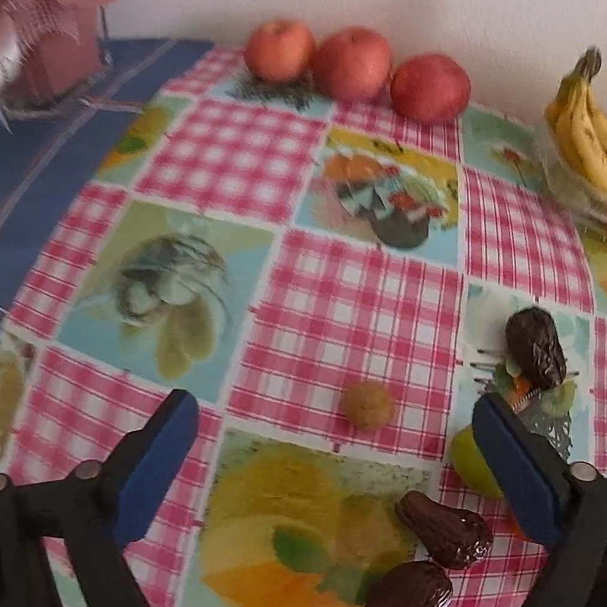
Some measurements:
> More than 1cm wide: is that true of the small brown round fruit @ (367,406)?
yes
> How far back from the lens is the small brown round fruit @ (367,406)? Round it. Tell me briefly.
About 17cm from the camera.
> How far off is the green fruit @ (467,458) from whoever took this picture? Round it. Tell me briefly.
16cm from the camera.
